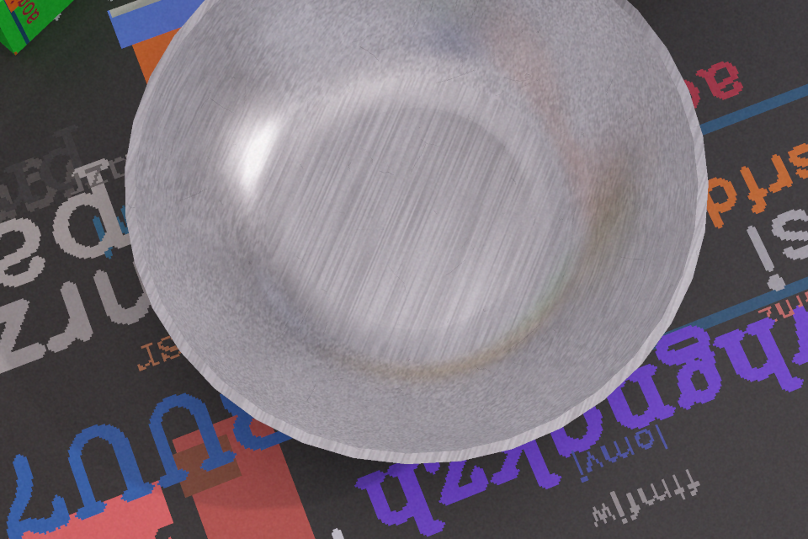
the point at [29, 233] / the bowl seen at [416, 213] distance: 12.3 cm
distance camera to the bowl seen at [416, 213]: 53.8 cm
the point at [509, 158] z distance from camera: 54.3 cm
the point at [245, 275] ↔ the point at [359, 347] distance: 4.2 cm
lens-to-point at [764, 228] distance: 54.0 cm
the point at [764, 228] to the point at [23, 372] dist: 23.6 cm
